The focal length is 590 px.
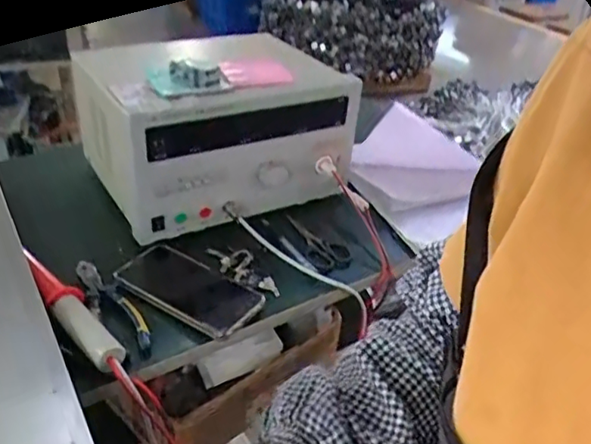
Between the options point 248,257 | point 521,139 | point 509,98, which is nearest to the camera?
point 521,139

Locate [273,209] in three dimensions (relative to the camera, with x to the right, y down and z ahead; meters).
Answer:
(-0.030, -0.017, 0.802)

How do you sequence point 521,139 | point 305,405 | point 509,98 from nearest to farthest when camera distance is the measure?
1. point 521,139
2. point 305,405
3. point 509,98

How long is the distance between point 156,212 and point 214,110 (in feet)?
0.465

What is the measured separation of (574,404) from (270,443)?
0.171 metres

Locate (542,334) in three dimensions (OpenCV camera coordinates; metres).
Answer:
(0.096, 0.044, 0.229)

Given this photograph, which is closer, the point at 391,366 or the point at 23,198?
the point at 391,366

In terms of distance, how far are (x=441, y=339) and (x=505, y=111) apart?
8.135 feet

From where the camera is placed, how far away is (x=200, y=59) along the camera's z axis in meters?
0.793

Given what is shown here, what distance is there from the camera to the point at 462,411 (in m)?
0.244

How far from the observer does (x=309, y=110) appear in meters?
0.781

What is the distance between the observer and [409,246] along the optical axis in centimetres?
78.0

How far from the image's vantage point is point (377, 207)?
0.823 metres

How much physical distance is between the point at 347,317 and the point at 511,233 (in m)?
0.579

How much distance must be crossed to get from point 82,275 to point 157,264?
0.093m

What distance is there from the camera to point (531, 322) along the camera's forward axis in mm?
233

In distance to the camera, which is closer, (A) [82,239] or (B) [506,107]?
(A) [82,239]

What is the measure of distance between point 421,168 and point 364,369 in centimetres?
61.2

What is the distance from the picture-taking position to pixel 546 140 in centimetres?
25.9

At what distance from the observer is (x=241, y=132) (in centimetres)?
72.5

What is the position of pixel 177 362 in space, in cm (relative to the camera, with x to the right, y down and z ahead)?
(-12.3, 14.6, 61.1)

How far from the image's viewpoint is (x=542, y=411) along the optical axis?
220mm

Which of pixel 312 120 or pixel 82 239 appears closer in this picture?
pixel 312 120
